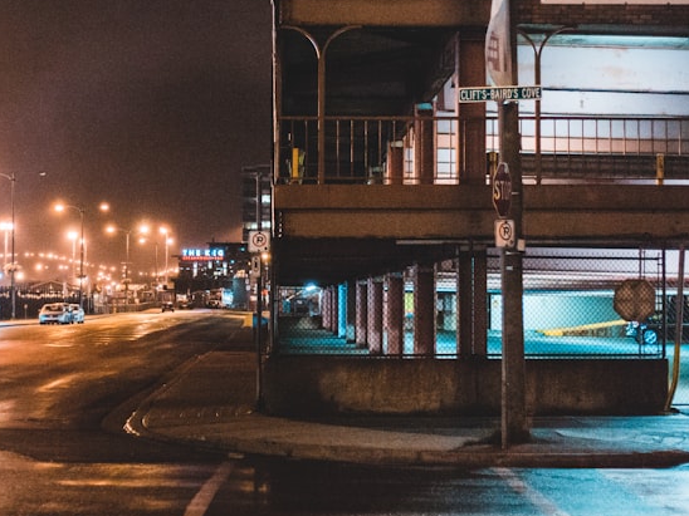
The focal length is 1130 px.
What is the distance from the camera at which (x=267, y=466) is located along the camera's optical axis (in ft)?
40.6

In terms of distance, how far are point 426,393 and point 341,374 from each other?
50.1 inches

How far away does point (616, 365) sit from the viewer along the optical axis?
16806 millimetres

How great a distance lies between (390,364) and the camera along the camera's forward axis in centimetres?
1653

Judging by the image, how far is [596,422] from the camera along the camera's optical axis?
51.8 feet

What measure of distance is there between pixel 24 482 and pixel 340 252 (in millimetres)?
8702

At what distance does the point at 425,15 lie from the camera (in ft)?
54.5

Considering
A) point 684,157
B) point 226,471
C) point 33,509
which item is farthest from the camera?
point 684,157

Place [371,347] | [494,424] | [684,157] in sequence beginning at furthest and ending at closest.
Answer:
[371,347] > [684,157] > [494,424]

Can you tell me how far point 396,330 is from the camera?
2492 cm

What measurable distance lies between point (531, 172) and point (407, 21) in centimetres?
399

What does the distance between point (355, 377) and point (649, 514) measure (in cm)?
722

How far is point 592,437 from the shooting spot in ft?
46.5

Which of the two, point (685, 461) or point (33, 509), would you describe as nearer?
point (33, 509)

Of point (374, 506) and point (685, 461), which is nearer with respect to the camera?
point (374, 506)

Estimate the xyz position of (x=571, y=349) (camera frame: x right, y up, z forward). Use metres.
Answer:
(3.76, -1.52, 18.99)

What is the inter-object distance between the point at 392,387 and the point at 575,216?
3.62m

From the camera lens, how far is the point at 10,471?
11.7 meters

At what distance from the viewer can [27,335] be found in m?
52.4

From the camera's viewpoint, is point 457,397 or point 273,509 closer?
point 273,509

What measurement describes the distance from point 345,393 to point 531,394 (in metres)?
2.72

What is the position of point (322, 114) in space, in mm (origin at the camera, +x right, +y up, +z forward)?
(-317, 2061, 16115)

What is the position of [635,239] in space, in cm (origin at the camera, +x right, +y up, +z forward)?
(431, 29, 1691)
